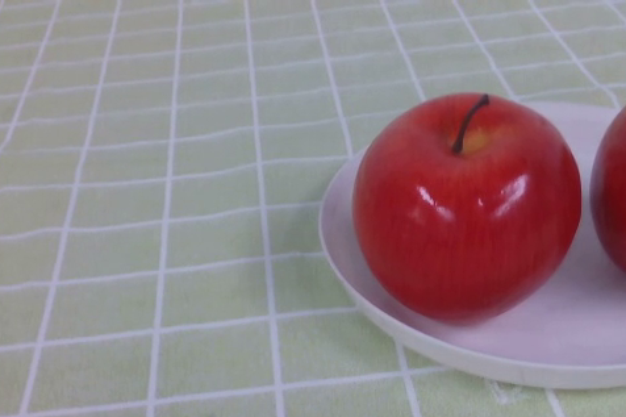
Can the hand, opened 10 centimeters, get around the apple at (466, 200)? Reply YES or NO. YES
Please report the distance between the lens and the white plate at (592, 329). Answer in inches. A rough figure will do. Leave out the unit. 12
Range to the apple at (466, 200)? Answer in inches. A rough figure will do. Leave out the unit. 10
